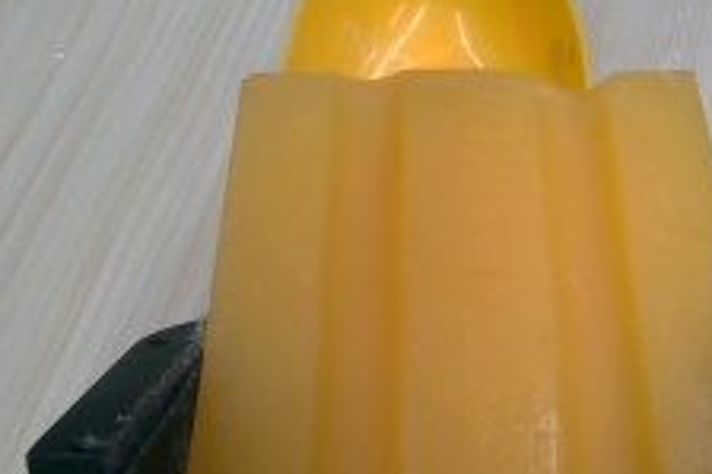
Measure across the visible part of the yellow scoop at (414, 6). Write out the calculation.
True size ≈ 8.6 cm
Endpoints: (302, 1), (572, 13)
Size in the image = √((572 − 302)² + (13 − 1)²) = 270 px
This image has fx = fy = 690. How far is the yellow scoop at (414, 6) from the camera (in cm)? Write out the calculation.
Distance = focal length × true size ÷ size in the image = 690 × 8.6 ÷ 270 = 22.0 cm
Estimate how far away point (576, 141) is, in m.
0.092
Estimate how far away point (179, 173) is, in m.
0.236
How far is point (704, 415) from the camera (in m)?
0.078
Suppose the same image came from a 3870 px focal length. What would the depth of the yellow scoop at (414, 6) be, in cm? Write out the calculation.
Distance = focal length × true size ÷ size in the image = 3870 × 8.6 ÷ 270 = 123.3 cm
